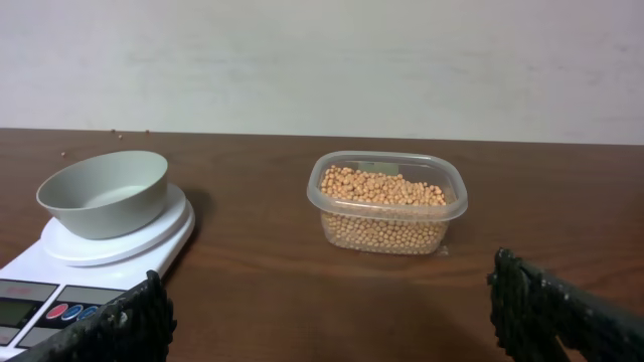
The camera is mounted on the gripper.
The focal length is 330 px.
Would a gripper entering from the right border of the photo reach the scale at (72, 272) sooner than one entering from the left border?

No.

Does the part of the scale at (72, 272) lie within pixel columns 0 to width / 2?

Yes.

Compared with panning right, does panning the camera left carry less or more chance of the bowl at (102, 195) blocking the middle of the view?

More.

